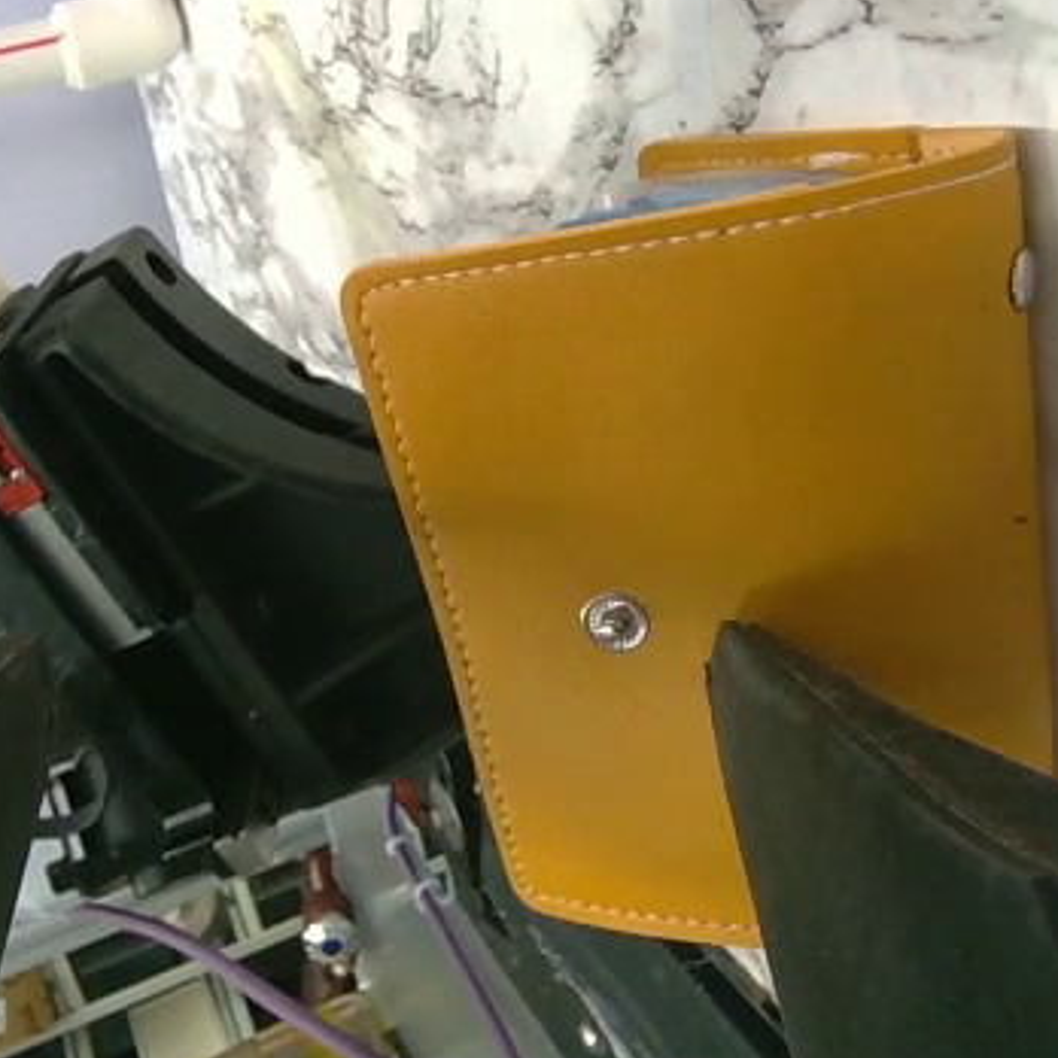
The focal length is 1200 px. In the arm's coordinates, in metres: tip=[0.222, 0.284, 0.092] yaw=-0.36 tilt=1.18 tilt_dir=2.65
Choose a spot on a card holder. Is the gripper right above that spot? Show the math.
Card holder: pixel (746, 408)
Spot straight below the gripper: (541, 596)
Error right in the picture ≈ 0.008 m
Error up in the picture ≈ 0.031 m
Picture right, in the arm's axes = (cos(yaw), sin(yaw)) = (cos(-0.36), sin(-0.36)) = (0.936, -0.352)
Picture up, in the arm's axes = (-sin(yaw), cos(yaw)) = (0.352, 0.936)
Move = error right × picture right + error up × picture up = 0.008 × (0.936, -0.352) + 0.031 × (0.352, 0.936) = (0.018, 0.026) m
New position = tip + move = (0.222, 0.284) + (0.018, 0.026) = (0.240, 0.310) m
Length of the move = √(0.018² + 0.026²) = 0.032 m
Lined up (within 0.02 m)? 0.032 ≥ 0.02, so no
